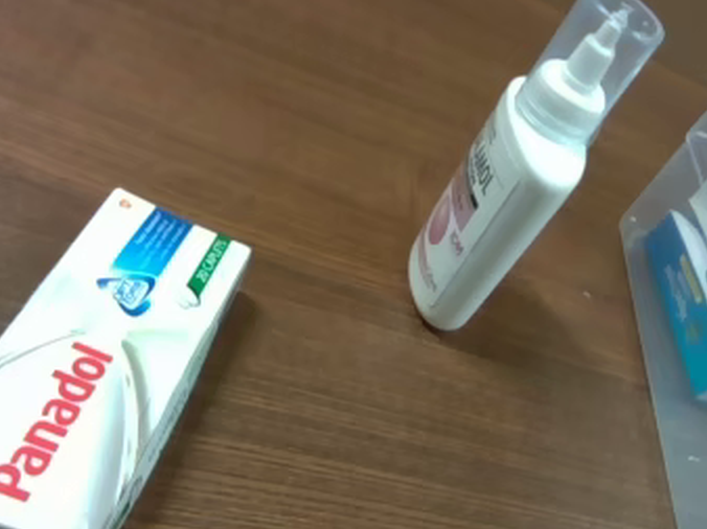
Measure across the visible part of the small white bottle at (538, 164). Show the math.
Physical size ≈ 3.9 cm
Opposite edges: (483, 130), (574, 186)
Size in pixels = √((574 - 483)² + (186 - 130)²) = 107 px
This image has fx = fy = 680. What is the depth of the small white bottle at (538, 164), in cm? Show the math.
Depth = focal length × physical size / size in pixels = 680 × 3.9 / 107 = 24.8 cm
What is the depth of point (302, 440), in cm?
24.2
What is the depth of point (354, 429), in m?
0.254
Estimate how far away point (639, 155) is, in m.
0.483
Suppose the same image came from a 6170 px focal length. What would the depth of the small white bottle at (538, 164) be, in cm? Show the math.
Depth = focal length × physical size / size in pixels = 6170 × 3.9 / 107 = 224.9 cm
